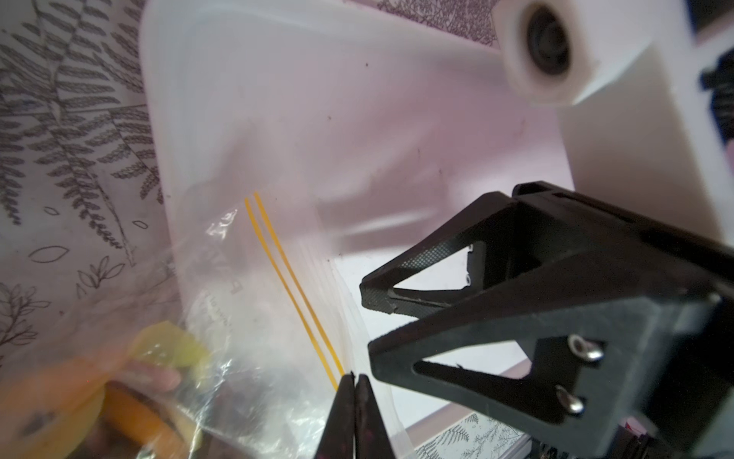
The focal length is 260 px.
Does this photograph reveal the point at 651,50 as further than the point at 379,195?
No

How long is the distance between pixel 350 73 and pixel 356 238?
82mm

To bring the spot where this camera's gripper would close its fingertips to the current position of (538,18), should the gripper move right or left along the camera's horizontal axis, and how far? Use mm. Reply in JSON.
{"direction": "right", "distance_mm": 45}

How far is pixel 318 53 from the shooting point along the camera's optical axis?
12.3 centimetres

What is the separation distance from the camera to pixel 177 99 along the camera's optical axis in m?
0.100

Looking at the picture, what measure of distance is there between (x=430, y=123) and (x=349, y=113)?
57 millimetres

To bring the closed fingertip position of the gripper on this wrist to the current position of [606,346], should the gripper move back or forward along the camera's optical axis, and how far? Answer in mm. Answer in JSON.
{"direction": "back", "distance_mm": 29}

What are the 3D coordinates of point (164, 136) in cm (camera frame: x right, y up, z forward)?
(-7.3, 3.6, 9.6)

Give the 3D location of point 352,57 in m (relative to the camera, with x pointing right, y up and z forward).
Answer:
(-0.003, 0.086, 0.131)

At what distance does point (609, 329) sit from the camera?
0.063 meters

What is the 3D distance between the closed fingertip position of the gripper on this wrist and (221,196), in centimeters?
9.3

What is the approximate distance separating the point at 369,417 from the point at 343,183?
0.101m

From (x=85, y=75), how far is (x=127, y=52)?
15mm

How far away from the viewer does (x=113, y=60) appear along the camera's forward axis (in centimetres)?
9.3

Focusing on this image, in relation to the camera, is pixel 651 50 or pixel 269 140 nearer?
pixel 651 50

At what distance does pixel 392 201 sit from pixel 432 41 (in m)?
0.091

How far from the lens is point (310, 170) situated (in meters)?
0.129

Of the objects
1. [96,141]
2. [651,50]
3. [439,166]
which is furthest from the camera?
[439,166]

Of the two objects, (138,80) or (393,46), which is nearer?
(138,80)

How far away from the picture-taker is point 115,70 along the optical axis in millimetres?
93

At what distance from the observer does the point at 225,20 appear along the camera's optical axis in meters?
0.104

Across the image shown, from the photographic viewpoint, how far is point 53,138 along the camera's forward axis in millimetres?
89

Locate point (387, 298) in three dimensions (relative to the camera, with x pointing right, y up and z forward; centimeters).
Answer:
(1.4, -2.8, 12.5)

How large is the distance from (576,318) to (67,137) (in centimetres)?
16.9

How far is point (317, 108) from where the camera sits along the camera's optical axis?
0.415ft

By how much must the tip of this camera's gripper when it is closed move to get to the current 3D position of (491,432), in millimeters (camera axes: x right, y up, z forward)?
(149, -153, 191)

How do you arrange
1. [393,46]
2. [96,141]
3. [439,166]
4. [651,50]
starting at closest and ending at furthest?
[651,50] < [96,141] < [393,46] < [439,166]
